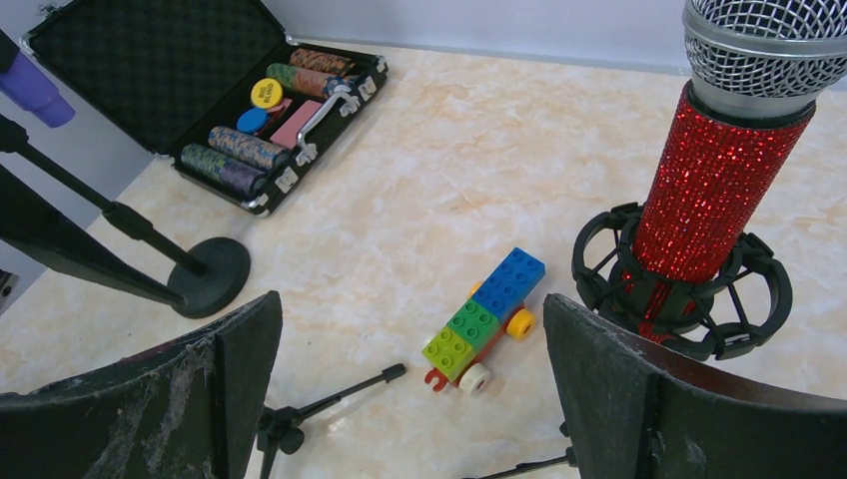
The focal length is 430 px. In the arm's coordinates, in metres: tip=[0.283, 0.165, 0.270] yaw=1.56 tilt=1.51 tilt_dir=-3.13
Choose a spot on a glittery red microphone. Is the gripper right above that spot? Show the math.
Glittery red microphone: pixel (766, 45)
Where the gripper would land: (500, 450)
Offset right in the image ≈ 0.111 m
Offset up in the image ≈ 0.038 m
Image right, in the arm's axes = (cos(yaw), sin(yaw)) = (cos(1.56), sin(1.56)) = (0.011, 1.000)
Image up, in the arm's axes = (-sin(yaw), cos(yaw)) = (-1.000, 0.011)
Move = offset right * image right + offset up * image up = 0.111 * (0.011, 1.000) + 0.038 * (-1.000, 0.011) = (-0.037, 0.111) m
New position = tip + move = (0.283, 0.165) + (-0.037, 0.111) = (0.246, 0.276) m
Distance to move = sqrt((-0.037)^2 + 0.111^2) = 0.117 m
Lined up (within 0.02 m)? 0.117 >= 0.02, so no
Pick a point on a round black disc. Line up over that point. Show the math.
Round black disc: pixel (210, 289)
Where the gripper would land: (500, 450)
Offset right in the image ≈ -0.322 m
Offset up in the image ≈ 0.187 m
Image right, in the arm's axes = (cos(yaw), sin(yaw)) = (cos(1.56), sin(1.56)) = (0.011, 1.000)
Image up, in the arm's axes = (-sin(yaw), cos(yaw)) = (-1.000, 0.011)
Move = offset right * image right + offset up * image up = -0.322 * (0.011, 1.000) + 0.187 * (-1.000, 0.011) = (-0.191, -0.320) m
New position = tip + move = (0.283, 0.165) + (-0.191, -0.320) = (0.092, -0.155) m
Distance to move = sqrt((-0.191)^2 + (-0.320)^2) = 0.373 m
Lined up before the move (within 0.02 m)? 0.373 >= 0.02, so no
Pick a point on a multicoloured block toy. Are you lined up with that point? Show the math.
Multicoloured block toy: pixel (492, 314)
Where the gripper would land: (500, 450)
Offset right in the image ≈ 0.010 m
Offset up in the image ≈ 0.095 m
Image right, in the arm's axes = (cos(yaw), sin(yaw)) = (cos(1.56), sin(1.56)) = (0.011, 1.000)
Image up, in the arm's axes = (-sin(yaw), cos(yaw)) = (-1.000, 0.011)
Move = offset right * image right + offset up * image up = 0.010 * (0.011, 1.000) + 0.095 * (-1.000, 0.011) = (-0.095, 0.011) m
New position = tip + move = (0.283, 0.165) + (-0.095, 0.011) = (0.188, 0.176) m
Distance to move = sqrt((-0.095)^2 + 0.011^2) = 0.096 m
Lined up (within 0.02 m)? 0.096 >= 0.02, so no
